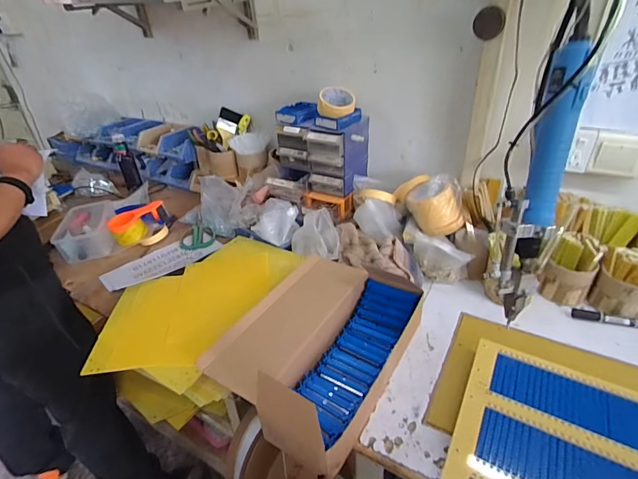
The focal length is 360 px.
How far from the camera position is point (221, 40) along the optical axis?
120.2 cm

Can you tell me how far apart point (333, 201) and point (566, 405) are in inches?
27.59

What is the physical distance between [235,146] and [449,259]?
0.786 meters

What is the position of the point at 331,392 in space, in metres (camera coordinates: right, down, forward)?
(0.021, 0.259, 0.614)

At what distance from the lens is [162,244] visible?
1089 millimetres

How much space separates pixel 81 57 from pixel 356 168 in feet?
4.928

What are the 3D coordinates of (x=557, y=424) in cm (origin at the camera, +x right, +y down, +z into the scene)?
(36.4, 28.3, 55.3)

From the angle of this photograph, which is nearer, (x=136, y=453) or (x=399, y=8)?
(x=399, y=8)

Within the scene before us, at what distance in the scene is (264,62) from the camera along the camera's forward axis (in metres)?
1.156

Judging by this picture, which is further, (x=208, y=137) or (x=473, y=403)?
(x=208, y=137)

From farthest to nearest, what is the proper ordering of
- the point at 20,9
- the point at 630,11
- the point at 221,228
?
the point at 20,9 → the point at 221,228 → the point at 630,11

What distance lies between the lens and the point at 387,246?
90.0 cm

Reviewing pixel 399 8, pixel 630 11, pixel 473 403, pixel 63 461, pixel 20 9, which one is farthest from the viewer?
pixel 20 9

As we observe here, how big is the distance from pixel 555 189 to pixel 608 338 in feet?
1.858

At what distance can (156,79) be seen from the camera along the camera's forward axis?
149.0cm

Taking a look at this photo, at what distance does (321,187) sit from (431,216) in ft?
1.069

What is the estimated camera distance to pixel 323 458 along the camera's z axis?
1.611ft

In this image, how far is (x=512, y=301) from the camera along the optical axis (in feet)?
1.627

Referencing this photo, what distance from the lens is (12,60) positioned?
204.3cm

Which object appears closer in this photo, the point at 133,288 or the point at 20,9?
the point at 133,288

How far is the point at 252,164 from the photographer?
1.200 meters

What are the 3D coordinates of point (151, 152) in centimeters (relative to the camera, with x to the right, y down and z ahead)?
(-66.6, -34.8, 144.1)

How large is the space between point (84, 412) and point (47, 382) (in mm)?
164
